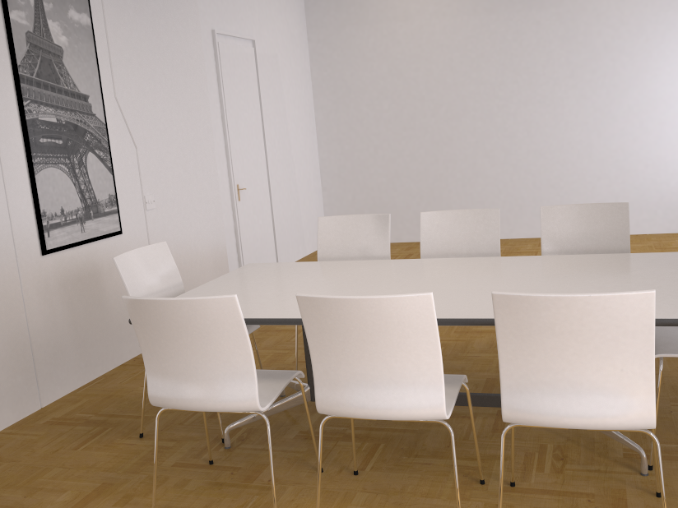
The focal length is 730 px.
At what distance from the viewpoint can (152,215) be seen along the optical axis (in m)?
5.44

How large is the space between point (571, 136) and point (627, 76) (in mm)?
855

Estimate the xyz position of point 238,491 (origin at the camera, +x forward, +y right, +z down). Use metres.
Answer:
(3.08, -0.42, 1.00)

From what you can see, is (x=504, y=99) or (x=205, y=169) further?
(x=504, y=99)

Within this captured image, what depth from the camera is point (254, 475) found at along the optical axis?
10.6ft

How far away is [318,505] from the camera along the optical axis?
2693 mm

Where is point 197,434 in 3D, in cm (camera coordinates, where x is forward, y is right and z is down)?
(372, -72, 92)

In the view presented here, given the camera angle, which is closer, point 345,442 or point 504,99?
point 345,442

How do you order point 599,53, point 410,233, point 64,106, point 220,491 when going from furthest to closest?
point 410,233 → point 599,53 → point 64,106 → point 220,491

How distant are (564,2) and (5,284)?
6467 millimetres

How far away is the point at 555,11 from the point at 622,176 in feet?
6.45

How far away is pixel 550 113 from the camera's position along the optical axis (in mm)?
8175

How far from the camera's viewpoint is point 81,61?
185 inches

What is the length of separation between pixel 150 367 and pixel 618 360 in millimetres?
1701

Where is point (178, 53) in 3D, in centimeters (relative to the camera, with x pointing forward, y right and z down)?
(585, -128, -160)

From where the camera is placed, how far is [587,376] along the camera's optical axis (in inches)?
89.3

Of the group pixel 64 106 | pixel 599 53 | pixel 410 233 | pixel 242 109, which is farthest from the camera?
pixel 410 233

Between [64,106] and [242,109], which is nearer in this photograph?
[64,106]

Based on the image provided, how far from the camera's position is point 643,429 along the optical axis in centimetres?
232

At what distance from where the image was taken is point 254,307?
3240 mm

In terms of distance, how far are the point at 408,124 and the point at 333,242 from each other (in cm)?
450

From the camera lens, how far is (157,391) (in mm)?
2834

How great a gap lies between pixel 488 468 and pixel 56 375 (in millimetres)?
2718
